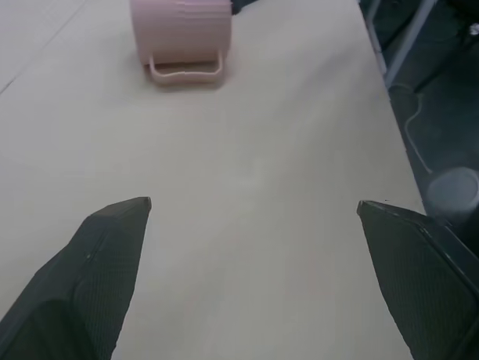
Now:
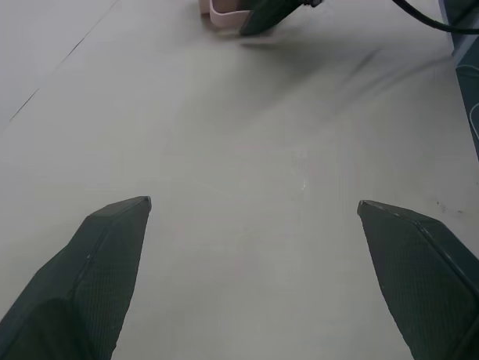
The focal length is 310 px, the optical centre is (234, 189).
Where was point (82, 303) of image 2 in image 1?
on the gripper
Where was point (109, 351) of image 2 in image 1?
on the gripper
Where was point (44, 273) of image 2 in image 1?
on the gripper
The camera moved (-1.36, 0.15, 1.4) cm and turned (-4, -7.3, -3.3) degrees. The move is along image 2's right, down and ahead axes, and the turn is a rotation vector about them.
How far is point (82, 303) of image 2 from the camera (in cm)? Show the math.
Same point in image 1: it moves with the camera, so can't triangulate
Depth ≈ 5.9 cm
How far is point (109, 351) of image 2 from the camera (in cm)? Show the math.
Same point in image 1: it moves with the camera, so can't triangulate
Depth ≈ 6.9 cm
